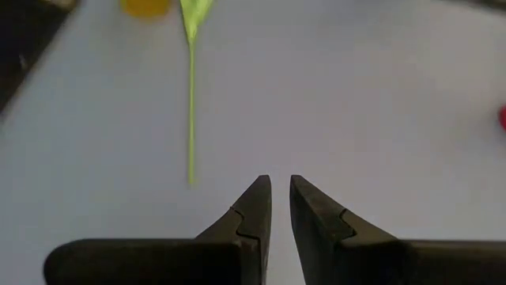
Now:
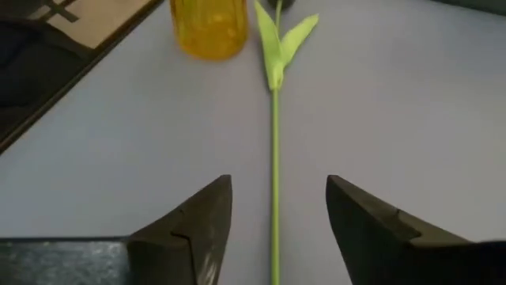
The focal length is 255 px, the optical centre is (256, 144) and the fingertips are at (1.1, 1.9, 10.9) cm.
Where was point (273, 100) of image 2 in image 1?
[190, 55]
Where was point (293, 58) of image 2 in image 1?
[206, 15]
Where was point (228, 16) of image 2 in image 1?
out of view
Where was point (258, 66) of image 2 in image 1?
[180, 25]
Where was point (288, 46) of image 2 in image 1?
[202, 7]
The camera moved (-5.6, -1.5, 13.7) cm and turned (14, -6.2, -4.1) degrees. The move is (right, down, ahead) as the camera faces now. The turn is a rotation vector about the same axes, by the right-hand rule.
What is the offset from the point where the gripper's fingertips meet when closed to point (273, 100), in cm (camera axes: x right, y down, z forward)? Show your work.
Match in image 1: (190, 55)
Lens distortion: small
Corrected for the turn = (190, 55) rotated by (-14, 6.2, 4.1) degrees = (225, 119)
Shift in x = 225 - 273 = -48 px
Pixels from centre = 225 - 256 = -31 px
Depth = (focal length * move right - pixels from centre * move ahead) / shift = (255 * (-5.6) - (-31) * 13.7) / (-48) = (-1428 - (-424.7)) / (-48) = -1003.3 / (-48) = 20.9 cm
Right of the camera = (x - centre x) * depth / focal length = (273 - 256) * 20.9 / 255 = 1.4 cm
Down from the camera = (y - centre y) * depth / focal length = (100 - 144) * 20.9 / 255 = -3.6 cm
From the fingertips = (right, down, depth) - fingertips = (1.4, -3.6, 20.9) - (1.1, 1.9, 10.9) = (0.3, -5.5, 10.0) cm
Is that point where the fingertips would close? no
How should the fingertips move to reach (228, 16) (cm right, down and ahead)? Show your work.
Match in image 1: out of view, so can't triangulate
Depth ≈ 20.9 cm
Right of the camera = (x - centre x) * depth / focal length = (228 - 256) * 20.9 / 255 = -2.3 cm
Down from the camera = (y - centre y) * depth / focal length = (16 - 144) * 20.9 / 255 = -10.5 cm
From the fingertips = (right, down, depth) - fingertips = (-2.3, -10.5, 20.9) - (1.1, 1.9, 10.9) = (-3.4, -12.4, 10.0) cm
Is that point where the fingertips would close? no
